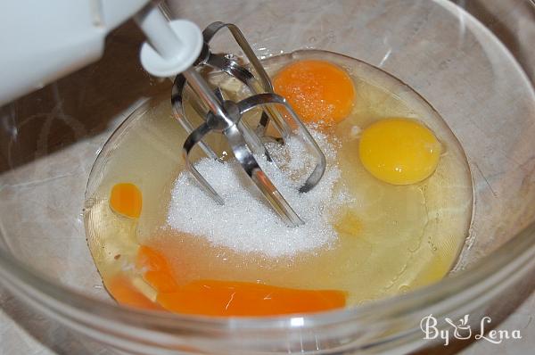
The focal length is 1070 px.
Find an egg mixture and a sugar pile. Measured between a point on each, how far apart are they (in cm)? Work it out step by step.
Egg mixture: at (309, 270), depth ≈ 49.4 cm
Sugar pile: at (251, 205), depth ≈ 50.5 cm
Gap across the image ≈ 4.0 cm
Depth gap = 50.5 − 49.4 = 1.1 cm
Distance = √(gap across the image² + depth gap²) = √(4.0² + 1.1²) = 4.1 cm
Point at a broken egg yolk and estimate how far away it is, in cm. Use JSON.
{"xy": [228, 293], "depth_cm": 47.6}
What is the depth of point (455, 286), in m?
0.402
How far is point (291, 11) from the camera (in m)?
0.575
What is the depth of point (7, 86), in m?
0.385
